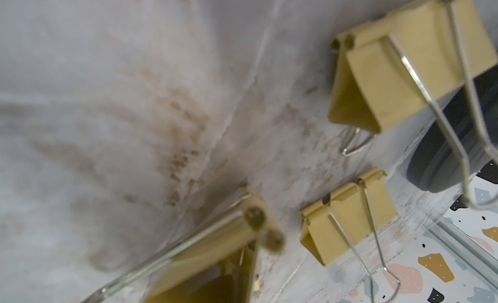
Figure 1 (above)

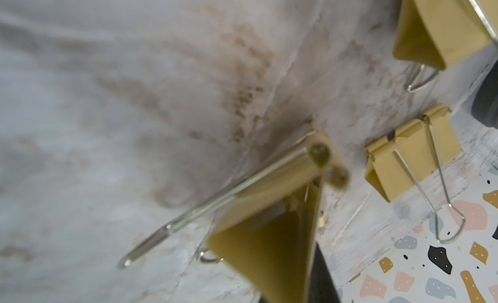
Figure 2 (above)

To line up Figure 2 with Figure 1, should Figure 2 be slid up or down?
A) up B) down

B)

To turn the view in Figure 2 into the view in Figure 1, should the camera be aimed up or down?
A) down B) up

B)

